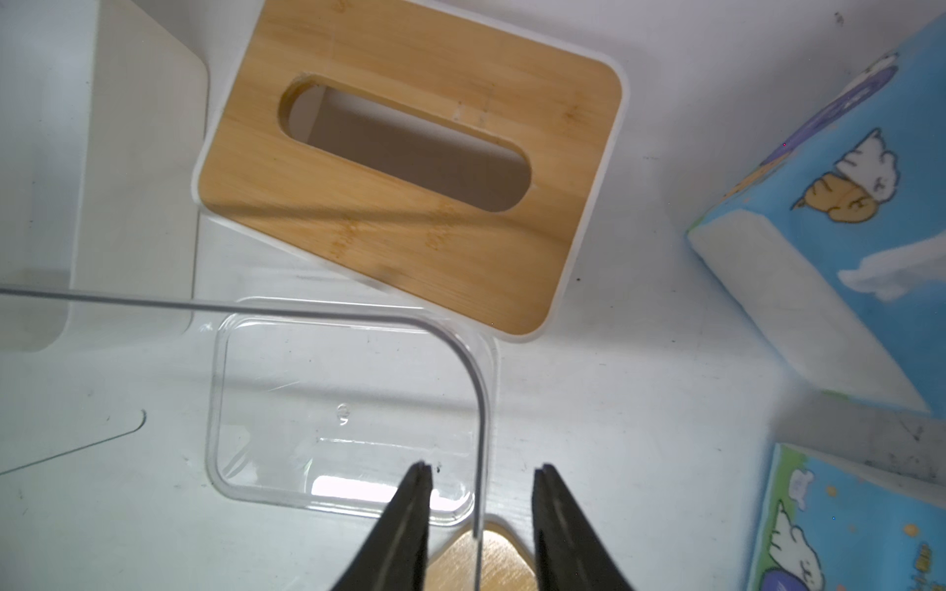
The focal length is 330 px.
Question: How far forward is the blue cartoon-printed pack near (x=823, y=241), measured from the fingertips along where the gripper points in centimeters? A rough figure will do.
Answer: 6 cm

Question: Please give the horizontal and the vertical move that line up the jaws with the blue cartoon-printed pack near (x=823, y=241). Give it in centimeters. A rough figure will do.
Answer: 13 cm right, 5 cm up

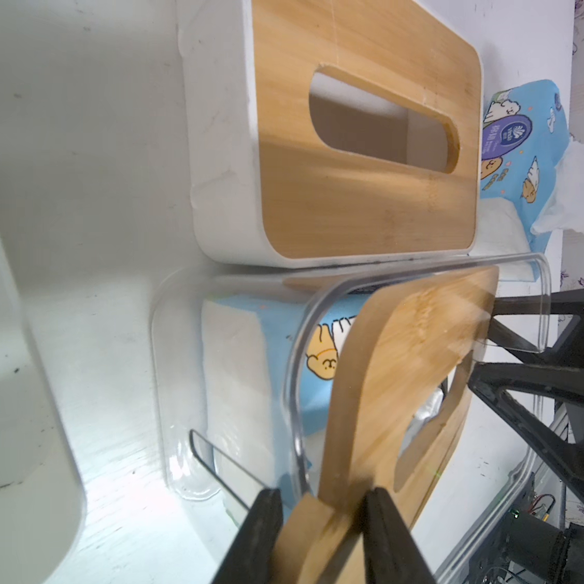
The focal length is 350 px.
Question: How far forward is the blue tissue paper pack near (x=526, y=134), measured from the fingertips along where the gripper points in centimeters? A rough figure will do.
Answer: 26 cm

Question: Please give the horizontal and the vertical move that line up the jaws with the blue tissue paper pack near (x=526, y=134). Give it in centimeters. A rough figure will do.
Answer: 17 cm right, 8 cm up

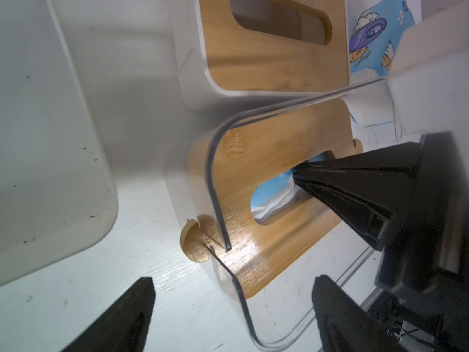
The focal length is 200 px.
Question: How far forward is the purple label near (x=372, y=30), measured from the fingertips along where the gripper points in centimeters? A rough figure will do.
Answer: 26 cm

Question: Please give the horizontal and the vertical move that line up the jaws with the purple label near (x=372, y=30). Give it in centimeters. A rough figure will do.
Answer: 19 cm right, 13 cm up

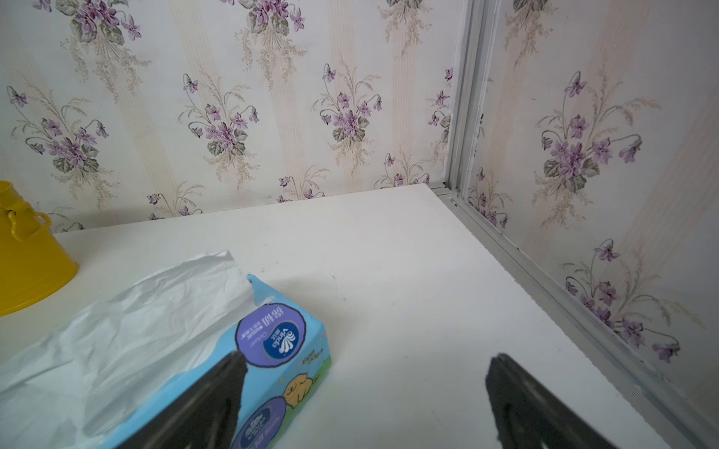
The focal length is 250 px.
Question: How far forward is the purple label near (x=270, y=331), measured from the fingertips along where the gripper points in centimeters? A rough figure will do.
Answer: 6 cm

